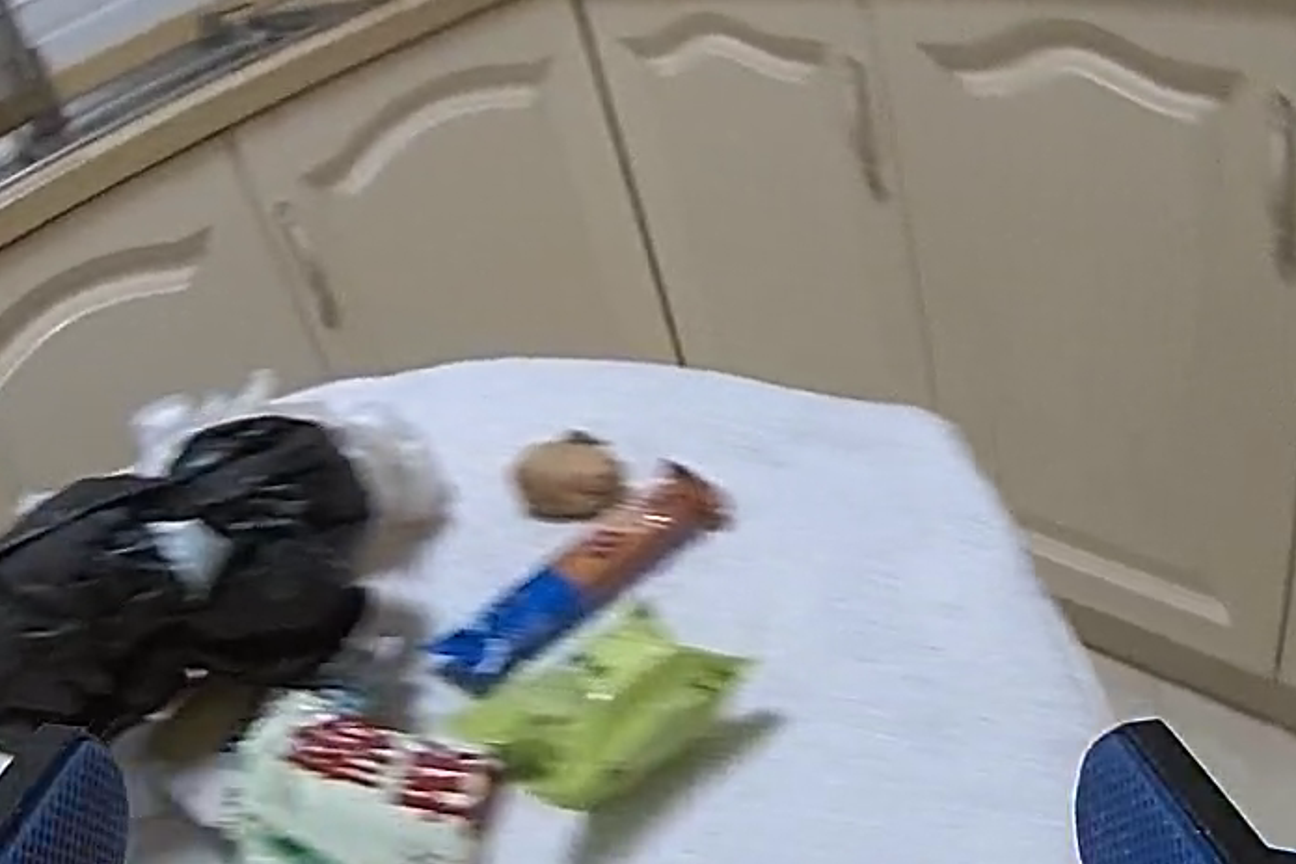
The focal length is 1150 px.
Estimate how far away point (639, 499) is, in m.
0.43
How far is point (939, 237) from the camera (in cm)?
108.6
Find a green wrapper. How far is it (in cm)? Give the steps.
Position in the image: (581, 727)
Endpoints: (570, 653), (646, 779)
Apparent span = √((646 − 570)² + (779 − 653)²) = 147 px
True span ≈ 4.4 cm
Distance from the camera = focal length × true span / apparent span = 1150 × 4.4 / 147 = 34.4 cm
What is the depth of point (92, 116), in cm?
125.0
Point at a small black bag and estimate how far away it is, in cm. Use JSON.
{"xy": [116, 593], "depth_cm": 32.1}
